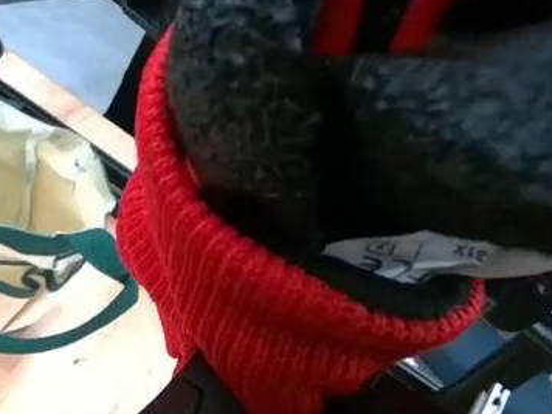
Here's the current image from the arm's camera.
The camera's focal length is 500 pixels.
Of the red knit cuff near (258, 399) and pixel (86, 345), which is a longer way from the camera?
(1) the red knit cuff near (258, 399)
(2) pixel (86, 345)
(2) pixel (86, 345)
is the camera less than 20 cm away from pixel (251, 148)
(1) No
(2) Yes
(2) Yes
Give the 3D distance separating pixel (118, 55) and the red knit cuff near (258, 399).
(1) 331.6 cm
(2) 692.3 cm
(1) 331.6 cm
Which is closer to the camera if you compare pixel (251, 95) and pixel (118, 55)?
(1) pixel (118, 55)
(2) pixel (251, 95)
(2) pixel (251, 95)
Depth reading at pixel (464, 138)?
(1) 6.2 cm
(2) 3.3 cm
(1) 6.2 cm
How far away does pixel (451, 203) sit from the point where this was shot?
(1) 6.5 cm
(2) 3.8 cm
(1) 6.5 cm
